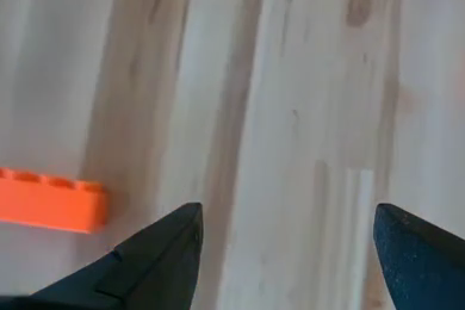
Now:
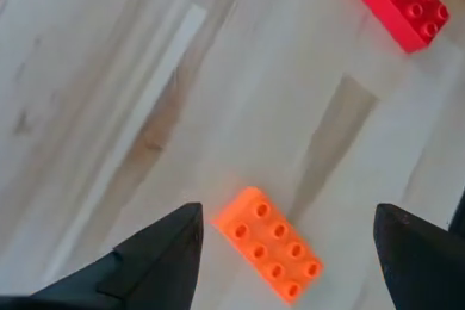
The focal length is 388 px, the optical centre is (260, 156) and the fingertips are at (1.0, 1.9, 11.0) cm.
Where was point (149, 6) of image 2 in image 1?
[331, 189]
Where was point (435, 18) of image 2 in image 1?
out of view
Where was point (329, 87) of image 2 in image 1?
out of view
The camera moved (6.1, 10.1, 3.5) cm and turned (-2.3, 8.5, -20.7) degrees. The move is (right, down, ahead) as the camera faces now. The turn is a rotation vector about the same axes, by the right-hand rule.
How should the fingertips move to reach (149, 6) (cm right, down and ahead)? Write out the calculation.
Same point in image 1: (331, 189)
Lens distortion: small
Corrected for the turn = (331, 189) rotated by (2.3, -8.5, 20.7) degrees = (261, 186)
Shift in y = 186 - 6 = 180 px
Pixels from centre = 186 - 156 = 30 px
Depth = (focal length * move down - pixels from centre * move ahead) / shift = (388 * 10.1 - 30 * 3.5) / 180 = (3918.8 - 105) / 180 = 3813.8 / 180 = 21.2 cm
Right of the camera = (x - centre x) * depth / focal length = (149 - 260) * 21.2 / 388 = -6.1 cm
Down from the camera = (y - centre y) * depth / focal length = (6 - 156) * 21.2 / 388 = -8.2 cm
Offset = (right, down, depth) - fingertips = (-6.1, -8.2, 21.2) - (1.0, 1.9, 11.0) = (-7.1, -10.1, 10.2) cm
Between the fingers? no
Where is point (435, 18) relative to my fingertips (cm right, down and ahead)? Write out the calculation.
Same point in image 1: out of view, so can't triangulate
Depth: about 25.3 cm
Right of the camera: about 11.6 cm
Down from the camera: about -9.1 cm
Offset = (right, down, depth) - fingertips = (11.6, -9.1, 25.3) - (1.0, 1.9, 11.0) = (10.6, -11.0, 14.3) cm
Between the fingers? no
